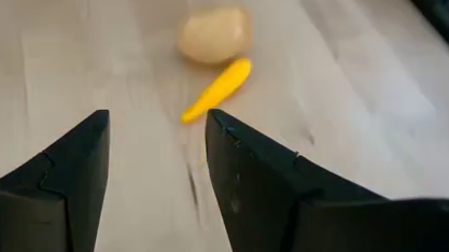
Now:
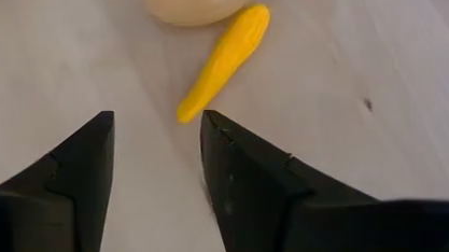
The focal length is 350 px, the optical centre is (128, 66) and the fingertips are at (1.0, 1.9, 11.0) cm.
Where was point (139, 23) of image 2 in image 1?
[164, 59]
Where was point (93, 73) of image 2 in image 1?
[128, 81]
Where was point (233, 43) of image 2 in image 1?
[227, 76]
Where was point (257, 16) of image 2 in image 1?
[244, 64]
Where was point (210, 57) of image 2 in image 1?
[211, 84]
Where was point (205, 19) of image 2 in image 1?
[211, 56]
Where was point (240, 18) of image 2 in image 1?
[233, 63]
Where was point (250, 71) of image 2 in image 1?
[235, 100]
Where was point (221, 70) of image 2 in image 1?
[217, 92]
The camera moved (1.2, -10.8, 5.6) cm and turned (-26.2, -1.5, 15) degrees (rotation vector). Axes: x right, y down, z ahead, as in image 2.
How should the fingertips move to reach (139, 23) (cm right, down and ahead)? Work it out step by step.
Match in image 1: (164, 59)
Lens distortion: small
With the camera's turn undone = (164, 59) rotated by (26.2, 1.5, -15) degrees = (152, -126)
Disparity in y = -126 - 23 = -149 px
Pixels from centre = -126 - 66 = -192 px
Depth = (focal length × move down - pixels from centre × move ahead) / disparity = (350 × (-10.8) - (-192) × 5.6) / (-149) = (-3780 - (-1075.2)) / (-149) = -2704.8 / (-149) = 18.2 cm
Right of the camera = (x - centre x) × depth / focal length = (139 - 128) × 18.2 / 350 = 0.6 cm
Down from the camera = (y - centre y) × depth / focal length = (23 - 66) × 18.2 / 350 = -2.2 cm
Offset = (right, down, depth) - fingertips = (0.6, -2.2, 18.2) - (1.0, 1.9, 11.0) = (-0.4, -4.1, 7.2) cm
Between the fingers? no
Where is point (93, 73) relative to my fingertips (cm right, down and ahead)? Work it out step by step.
Match in image 1: (128, 81)
Lens distortion: small
With the camera's turn undone = (128, 81) rotated by (26.2, 1.5, -15) degrees = (119, -88)
Disparity in y = -88 - 73 = -161 px
Pixels from centre = -88 - 66 = -154 px
Depth = (focal length × move down - pixels from centre × move ahead) / disparity = (350 × (-10.8) - (-154) × 5.6) / (-161) = (-3780 - (-862.4)) / (-161) = -2917.6 / (-161) = 18.1 cm
Right of the camera = (x - centre x) × depth / focal length = (93 - 128) × 18.1 / 350 = -1.8 cm
Down from the camera = (y - centre y) × depth / focal length = (73 - 66) × 18.1 / 350 = 0.4 cm
Offset = (right, down, depth) - fingertips = (-1.8, 0.4, 18.1) - (1.0, 1.9, 11.0) = (-2.8, -1.5, 7.1) cm
Between the fingers? no
